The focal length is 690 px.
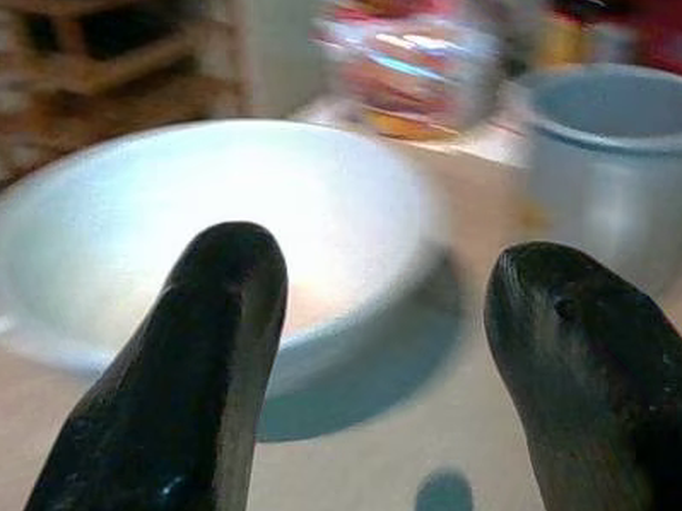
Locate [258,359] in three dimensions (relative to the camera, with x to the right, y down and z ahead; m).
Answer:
(-0.010, 0.012, 0.084)

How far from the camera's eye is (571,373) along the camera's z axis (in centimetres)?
7.5

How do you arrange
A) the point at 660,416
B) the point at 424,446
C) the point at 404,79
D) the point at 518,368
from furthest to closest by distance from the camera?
the point at 404,79 → the point at 424,446 → the point at 518,368 → the point at 660,416

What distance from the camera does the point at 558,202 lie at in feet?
0.947

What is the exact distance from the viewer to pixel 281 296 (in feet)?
0.324

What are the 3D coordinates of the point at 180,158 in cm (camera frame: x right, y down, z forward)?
(-6.9, -4.2, 29.3)

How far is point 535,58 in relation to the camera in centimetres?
43.0

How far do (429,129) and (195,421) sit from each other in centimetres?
39.3

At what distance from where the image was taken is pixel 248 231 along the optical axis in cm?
9.4

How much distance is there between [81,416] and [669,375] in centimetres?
5.6

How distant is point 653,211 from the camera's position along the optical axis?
26.1 centimetres

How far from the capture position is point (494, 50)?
16.42 inches

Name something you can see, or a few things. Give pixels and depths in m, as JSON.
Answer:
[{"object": "mug", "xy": [626, 154], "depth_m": 0.255}, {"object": "bowl", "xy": [168, 205], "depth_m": 0.289}]

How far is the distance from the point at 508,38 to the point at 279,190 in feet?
0.671

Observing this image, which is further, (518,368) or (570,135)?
(570,135)

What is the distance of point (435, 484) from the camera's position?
228 millimetres

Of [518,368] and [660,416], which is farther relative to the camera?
[518,368]

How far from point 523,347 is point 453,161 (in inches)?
13.58
